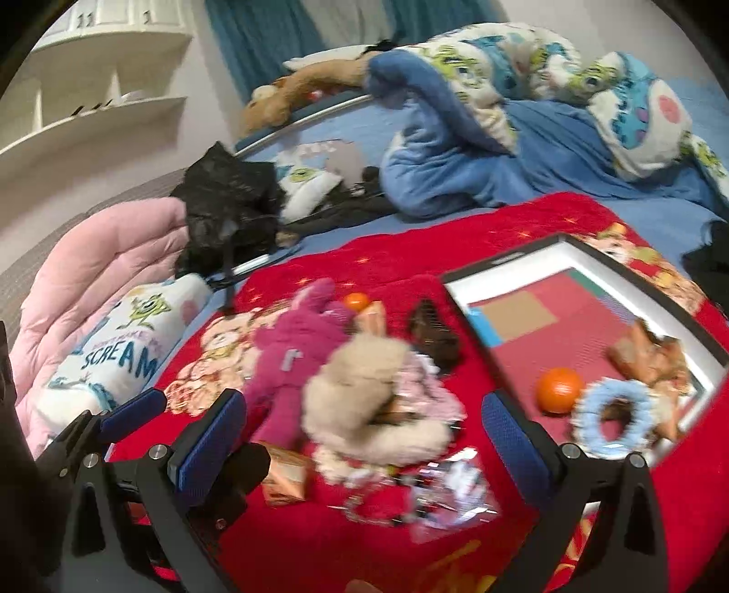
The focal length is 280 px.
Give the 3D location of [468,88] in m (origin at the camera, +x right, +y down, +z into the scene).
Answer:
(0.264, -0.558, 0.509)

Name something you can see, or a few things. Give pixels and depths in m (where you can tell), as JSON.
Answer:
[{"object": "cream plush", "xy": [364, 401], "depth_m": 0.180}, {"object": "light blue scrunchie", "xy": [613, 417]}, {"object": "clear packet", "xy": [446, 496]}, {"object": "brown wrapper", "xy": [651, 356]}, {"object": "orange ball", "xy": [557, 388], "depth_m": 0.165}, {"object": "rabbit", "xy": [291, 351], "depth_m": 0.248}]

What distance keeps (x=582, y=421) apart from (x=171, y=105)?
1.979 meters

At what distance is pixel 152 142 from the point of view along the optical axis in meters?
1.056

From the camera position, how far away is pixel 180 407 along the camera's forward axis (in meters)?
0.345

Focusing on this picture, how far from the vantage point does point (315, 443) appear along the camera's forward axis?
240 millimetres

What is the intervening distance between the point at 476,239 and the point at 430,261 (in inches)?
4.27

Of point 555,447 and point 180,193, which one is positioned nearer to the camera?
point 555,447

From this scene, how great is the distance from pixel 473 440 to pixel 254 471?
168mm

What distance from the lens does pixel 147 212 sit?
2.596 feet

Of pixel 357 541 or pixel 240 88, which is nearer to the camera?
pixel 357 541

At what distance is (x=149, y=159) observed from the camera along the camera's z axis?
105.9 cm

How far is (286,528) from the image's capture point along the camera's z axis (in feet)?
0.563

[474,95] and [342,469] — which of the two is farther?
[474,95]

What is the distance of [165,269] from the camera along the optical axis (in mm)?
897

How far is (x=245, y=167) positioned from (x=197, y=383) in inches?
42.06

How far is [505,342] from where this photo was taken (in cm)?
26.1

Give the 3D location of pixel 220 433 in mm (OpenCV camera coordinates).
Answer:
(-52, 45, 85)
